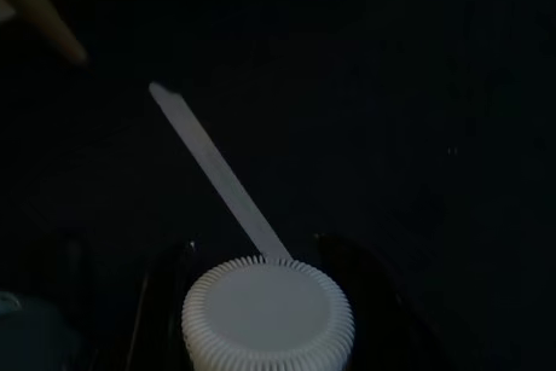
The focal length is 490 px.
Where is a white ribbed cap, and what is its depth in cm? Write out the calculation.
Position in the image: (266, 320)
Endpoints: (187, 347), (351, 347)
Span in the image = 351 - 187 = 164 px
Physical span ≈ 2.3 cm
Distance from the camera = focal length * physical span / span in the image = 490 * 2.3 / 164 = 6.9 cm
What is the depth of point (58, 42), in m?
0.575
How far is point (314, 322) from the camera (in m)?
0.070
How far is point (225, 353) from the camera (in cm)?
6.7
